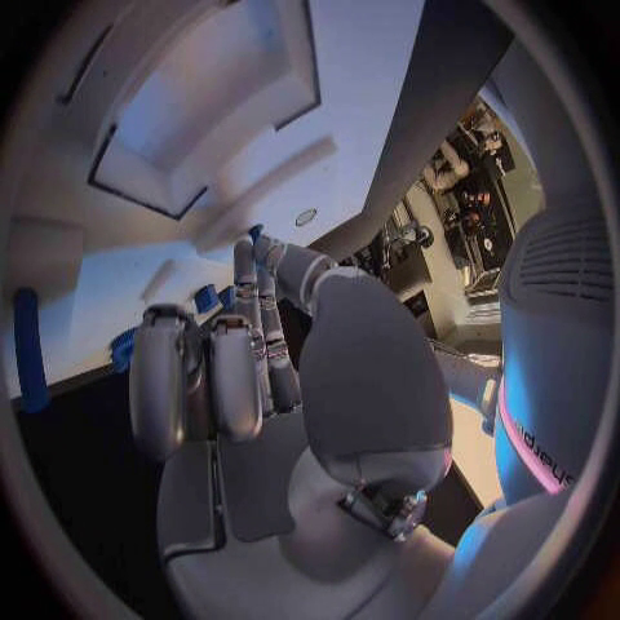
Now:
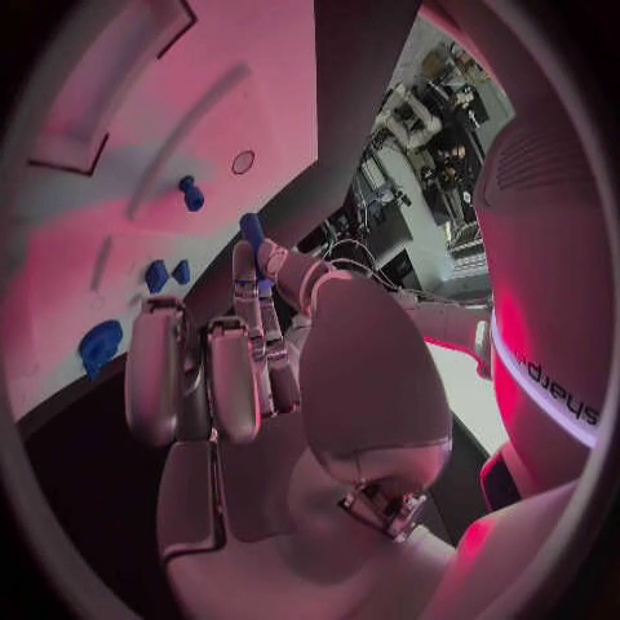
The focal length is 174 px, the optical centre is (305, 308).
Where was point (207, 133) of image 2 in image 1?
[286, 193]
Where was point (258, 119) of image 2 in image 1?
[328, 184]
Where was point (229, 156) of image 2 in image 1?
[296, 213]
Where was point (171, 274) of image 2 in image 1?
[218, 296]
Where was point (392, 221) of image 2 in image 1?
[412, 260]
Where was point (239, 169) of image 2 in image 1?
[300, 222]
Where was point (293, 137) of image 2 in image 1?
[349, 197]
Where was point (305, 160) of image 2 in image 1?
[352, 213]
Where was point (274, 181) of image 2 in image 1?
[323, 229]
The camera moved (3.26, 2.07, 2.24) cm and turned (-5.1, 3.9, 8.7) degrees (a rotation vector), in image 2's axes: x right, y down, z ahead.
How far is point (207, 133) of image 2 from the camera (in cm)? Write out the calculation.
Same point in image 1: (286, 193)
Lens distortion: too large to triangulate
Estimated depth ≈ 7.9 cm
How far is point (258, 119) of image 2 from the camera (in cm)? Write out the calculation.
Same point in image 1: (328, 184)
Lens distortion: too large to triangulate
Estimated depth ≈ 10.0 cm
